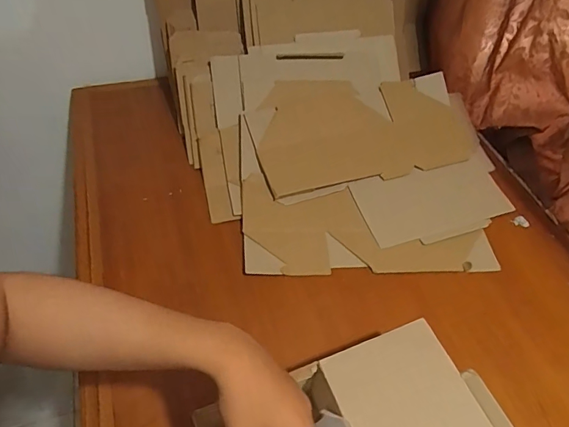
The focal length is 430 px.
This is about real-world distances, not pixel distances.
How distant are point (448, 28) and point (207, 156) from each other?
0.604 m

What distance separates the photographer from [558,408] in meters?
0.545

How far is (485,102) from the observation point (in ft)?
3.090

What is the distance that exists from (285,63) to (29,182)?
71.2cm

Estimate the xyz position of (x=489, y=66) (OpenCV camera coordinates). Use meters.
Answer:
(0.422, -0.302, 0.879)

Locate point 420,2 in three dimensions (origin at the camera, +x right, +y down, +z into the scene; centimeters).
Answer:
(32.5, -50.3, 102.0)

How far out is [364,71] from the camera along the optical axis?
82.2 cm

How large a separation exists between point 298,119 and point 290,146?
61 mm

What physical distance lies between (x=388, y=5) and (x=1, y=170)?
3.119 feet

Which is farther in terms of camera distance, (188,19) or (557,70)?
(188,19)

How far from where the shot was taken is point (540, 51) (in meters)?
0.772

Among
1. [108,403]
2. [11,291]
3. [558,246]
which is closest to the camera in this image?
[11,291]

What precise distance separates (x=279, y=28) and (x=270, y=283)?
0.480 metres

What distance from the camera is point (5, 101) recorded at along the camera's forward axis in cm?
93.4

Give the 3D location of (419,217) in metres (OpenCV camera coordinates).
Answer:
(0.224, 0.007, 0.716)

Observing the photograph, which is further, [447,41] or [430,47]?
[430,47]

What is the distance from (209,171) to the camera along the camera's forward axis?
75.8 centimetres

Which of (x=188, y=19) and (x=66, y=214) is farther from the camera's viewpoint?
(x=66, y=214)

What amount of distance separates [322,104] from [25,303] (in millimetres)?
596

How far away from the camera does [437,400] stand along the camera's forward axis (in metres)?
0.450

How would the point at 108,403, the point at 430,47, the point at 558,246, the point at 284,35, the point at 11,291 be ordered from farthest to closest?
the point at 430,47
the point at 284,35
the point at 558,246
the point at 108,403
the point at 11,291

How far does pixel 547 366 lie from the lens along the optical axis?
58.1cm

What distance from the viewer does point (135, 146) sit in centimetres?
83.4
